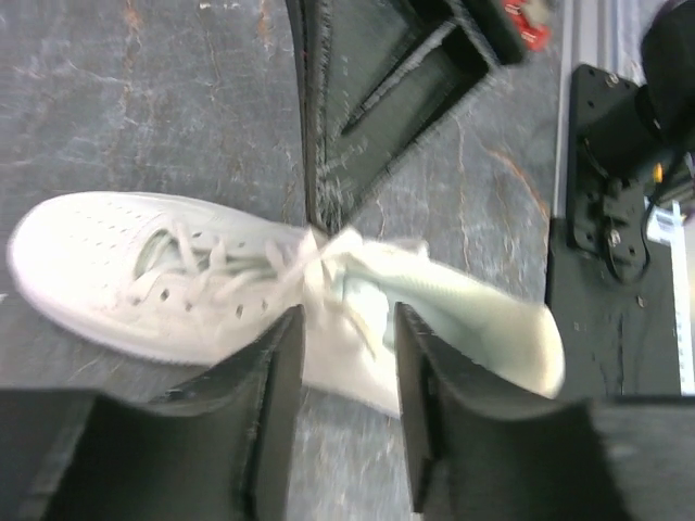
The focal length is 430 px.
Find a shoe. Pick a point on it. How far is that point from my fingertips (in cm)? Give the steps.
Where the fingertips would meet: pixel (349, 315), depth ~ 14.9 cm
Shoe: pixel (160, 277), depth ~ 19.7 cm
Ahead = object depth - fingertip depth = 19.7 - 14.9 = 4.8 cm
Right of the fingertips ~ -8.8 cm
Down from the fingertips ~ -1.2 cm
Straight-line distance = sqrt(ahead**2 + right**2 + down**2) = sqrt(4.8**2 + (-8.8)**2 + (-1.2)**2) = 10.1 cm
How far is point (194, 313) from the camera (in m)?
0.20
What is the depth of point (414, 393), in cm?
10.4
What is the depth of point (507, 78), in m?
0.40
